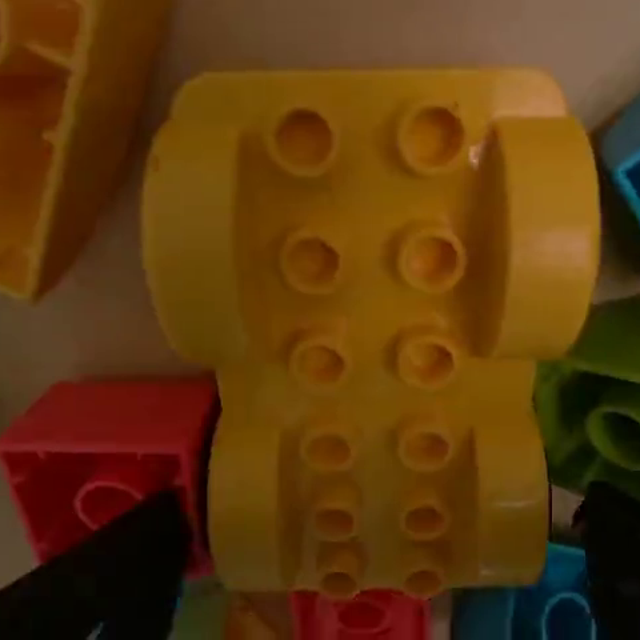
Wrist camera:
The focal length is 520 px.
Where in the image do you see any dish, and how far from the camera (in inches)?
I can't find the dish in this picture.
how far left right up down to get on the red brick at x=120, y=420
1.8 inches left; 0.8 inches up
